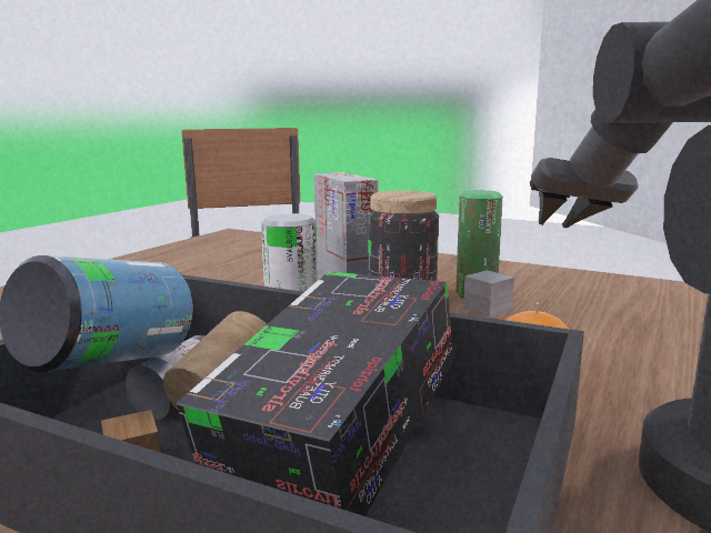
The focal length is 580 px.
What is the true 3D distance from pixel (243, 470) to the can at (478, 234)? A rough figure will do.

approximately 468 millimetres

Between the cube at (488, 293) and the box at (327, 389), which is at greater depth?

the cube

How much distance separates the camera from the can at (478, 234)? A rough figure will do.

approximately 704 millimetres

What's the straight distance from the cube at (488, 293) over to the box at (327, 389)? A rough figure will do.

approximately 397 millimetres

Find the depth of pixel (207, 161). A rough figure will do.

approximately 2102 millimetres

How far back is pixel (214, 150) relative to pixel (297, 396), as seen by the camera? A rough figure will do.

approximately 1793 millimetres

